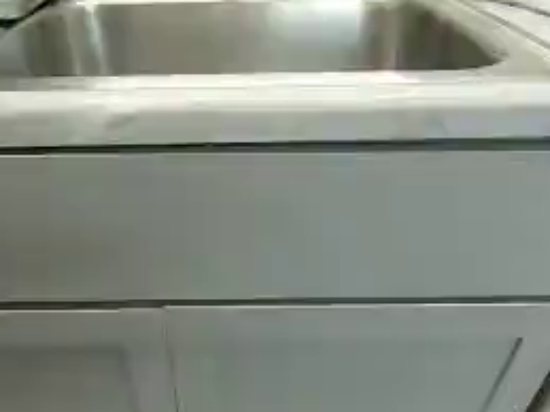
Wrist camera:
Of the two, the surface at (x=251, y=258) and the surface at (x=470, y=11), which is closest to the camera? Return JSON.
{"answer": "surface at (x=251, y=258)"}

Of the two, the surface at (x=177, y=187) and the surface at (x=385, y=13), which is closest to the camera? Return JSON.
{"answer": "surface at (x=177, y=187)"}

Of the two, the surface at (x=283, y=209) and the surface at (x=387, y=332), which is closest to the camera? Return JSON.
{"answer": "surface at (x=283, y=209)"}

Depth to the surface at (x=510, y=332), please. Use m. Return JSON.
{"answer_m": 0.583}

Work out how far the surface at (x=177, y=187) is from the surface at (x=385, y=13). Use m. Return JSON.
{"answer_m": 0.523}

